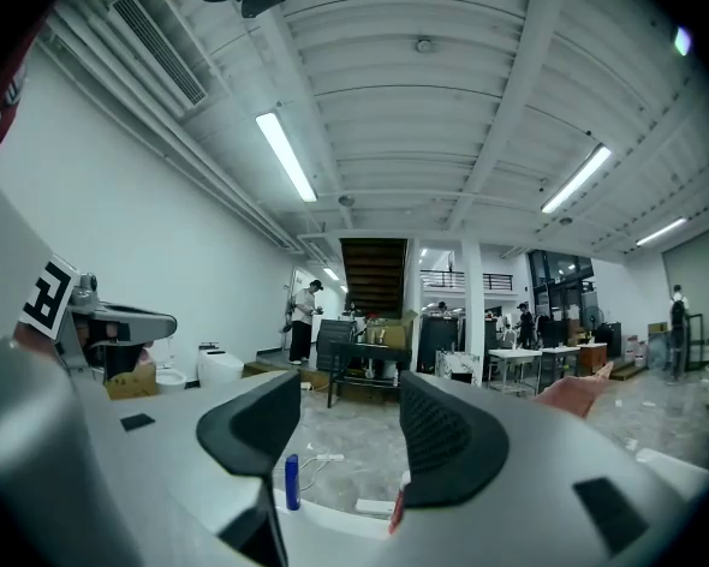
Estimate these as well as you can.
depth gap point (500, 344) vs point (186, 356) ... 3 ft
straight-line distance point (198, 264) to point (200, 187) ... 3 ft
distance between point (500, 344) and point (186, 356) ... 15 ft
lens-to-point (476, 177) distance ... 6 ft
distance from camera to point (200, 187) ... 6 ft
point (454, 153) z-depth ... 5 ft
